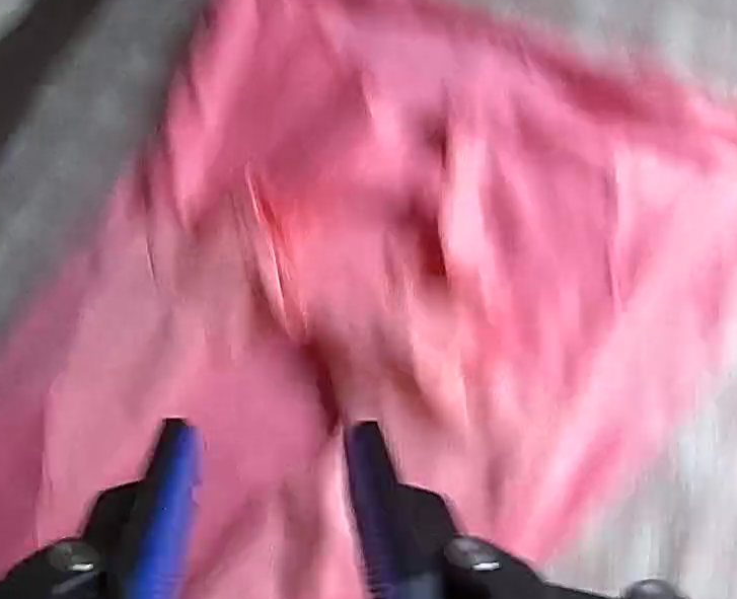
The spot at 259,417: more than 0.4 m from the lens or not?
[a] Yes
[b] No
=> b
The spot at 163,48: more than 0.19 m from the lens or not?
[a] Yes
[b] No
=> a
The spot at 117,135: more than 0.5 m from the lens or not?
[a] No
[b] Yes
=> a
The spot at 75,421: more than 0.4 m from the lens or not?
[a] No
[b] Yes
=> a
The spot at 128,325: more than 0.32 m from the lens or not?
[a] No
[b] Yes
=> a
The spot at 376,326: more than 0.1 m from the lens or not?
[a] Yes
[b] No
=> a
Compute the depth of the spot at 57,66 in camera coordinates.
[a] 0.957 m
[b] 1.625 m
[c] 0.332 m
[d] 0.563 m
=> c
Compute the norm of the vector from the spot at 117,135 to the spot at 259,417.
[a] 0.173 m
[b] 0.270 m
[c] 0.661 m
[d] 0.423 m
=> a
